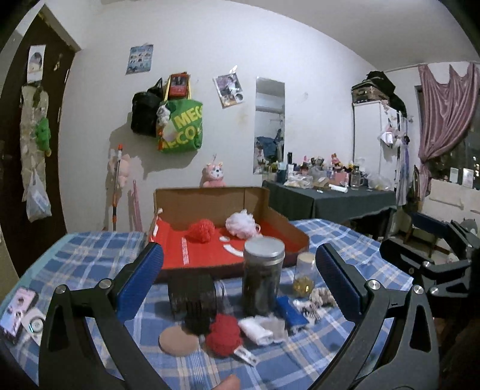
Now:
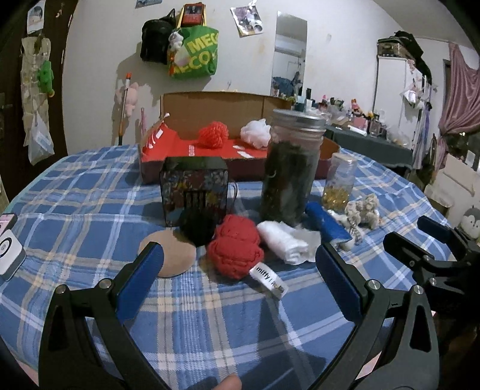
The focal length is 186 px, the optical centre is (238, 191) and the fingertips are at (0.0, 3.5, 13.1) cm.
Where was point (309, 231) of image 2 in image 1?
[277, 319]
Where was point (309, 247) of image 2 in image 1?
[275, 333]
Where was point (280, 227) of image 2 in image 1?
[254, 322]
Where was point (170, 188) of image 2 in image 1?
[176, 301]
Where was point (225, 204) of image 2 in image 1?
[215, 305]
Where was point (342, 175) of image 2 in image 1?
[308, 270]
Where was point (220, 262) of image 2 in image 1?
[215, 347]
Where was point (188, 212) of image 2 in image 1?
[191, 320]
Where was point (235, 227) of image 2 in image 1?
[223, 326]
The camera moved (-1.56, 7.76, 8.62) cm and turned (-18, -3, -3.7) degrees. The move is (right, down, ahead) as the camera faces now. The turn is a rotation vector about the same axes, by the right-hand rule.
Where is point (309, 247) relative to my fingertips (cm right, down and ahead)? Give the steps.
Same point in image 1: (275, 333)
Lens distortion: large, but it mostly cancels out here
Without the rotation = (275, 333) rotated by (18, 3, 3.7) degrees = (272, 259)
Disparity in x = 272 - 309 = -37 px
Pixels from centre = 272 - 238 = 34 px
Depth = (focal length × move right - pixels from centre × move ahead) / disparity = (186 × (-1.56) - 34 × 8.62) / (-37) = (-290.16 - 293.08) / (-37) = -583.24 / (-37) = 15.8 cm
Right of the camera ≈ 6.6 cm
Down from the camera ≈ 5.2 cm
From the fingertips = (right, down, depth) - fingertips = (6.6, 5.2, 15.8) - (0.0, 3.5, 13.1) = (6.6, 1.7, 2.7) cm
Between the fingers? no
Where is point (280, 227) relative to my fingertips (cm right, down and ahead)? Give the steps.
Same point in image 1: (254, 322)
Lens distortion: large, but it mostly cancels out here
Without the rotation = (254, 322) rotated by (18, 3, 3.7) degrees = (255, 250)
Disparity in x = 255 - 280 = -25 px
Pixels from centre = 255 - 238 = 17 px
Depth = (focal length × move right - pixels from centre × move ahead) / disparity = (186 × (-1.56) - 17 × 8.62) / (-25) = (-290.16 - 146.54) / (-25) = -436.7 / (-25) = 17.5 cm
Right of the camera ≈ 4.1 cm
Down from the camera ≈ 3.5 cm
From the fingertips = (right, down, depth) - fingertips = (4.1, 3.5, 17.5) - (0.0, 3.5, 13.1) = (4.1, 0.0, 4.4) cm
Between the fingers? no
